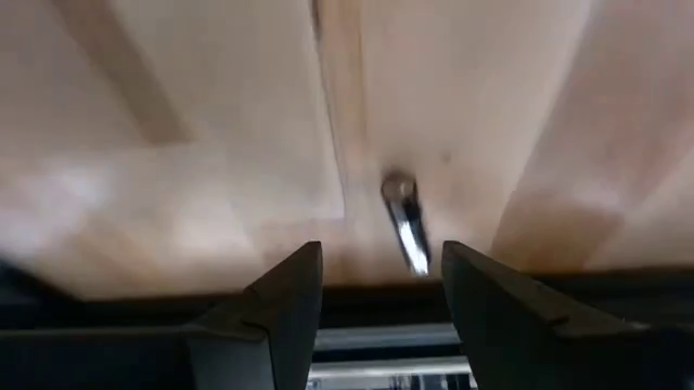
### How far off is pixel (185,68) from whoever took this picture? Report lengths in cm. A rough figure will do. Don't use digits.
seven centimetres

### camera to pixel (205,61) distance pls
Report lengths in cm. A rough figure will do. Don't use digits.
seven centimetres

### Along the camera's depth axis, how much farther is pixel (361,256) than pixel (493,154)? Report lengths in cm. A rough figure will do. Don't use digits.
four centimetres

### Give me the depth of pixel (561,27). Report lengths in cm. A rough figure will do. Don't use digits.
seven centimetres

